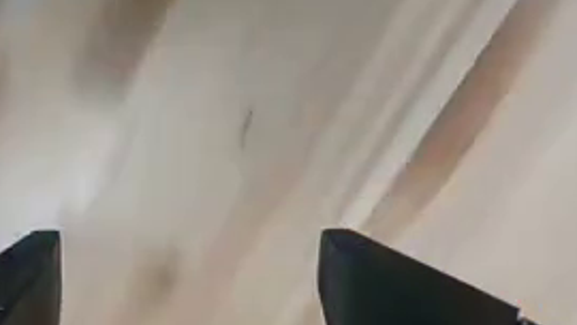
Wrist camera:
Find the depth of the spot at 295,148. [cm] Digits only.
21.5
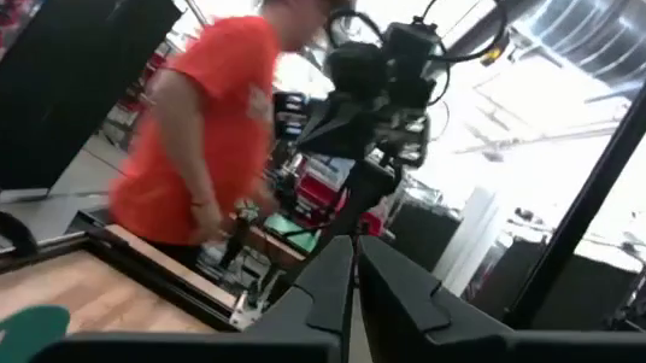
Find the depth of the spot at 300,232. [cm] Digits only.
188.2
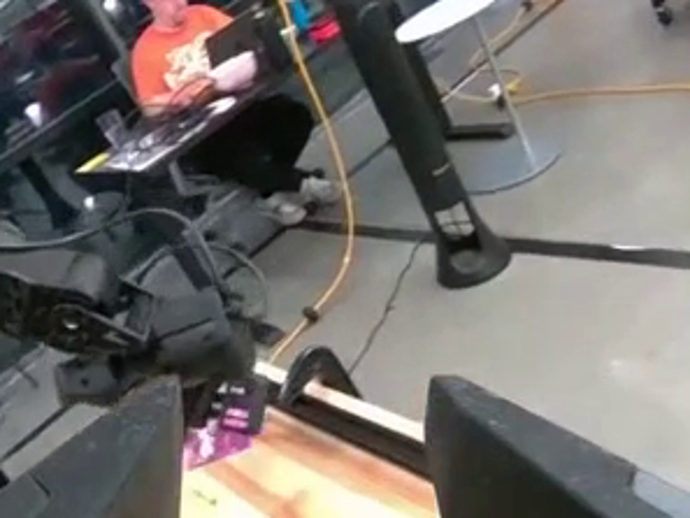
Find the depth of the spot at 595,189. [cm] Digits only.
267.7
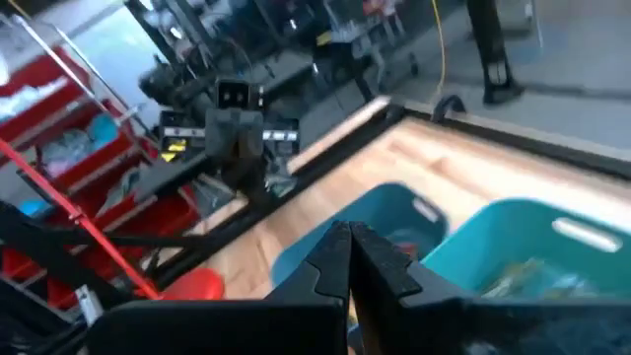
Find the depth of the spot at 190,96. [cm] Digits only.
48.0
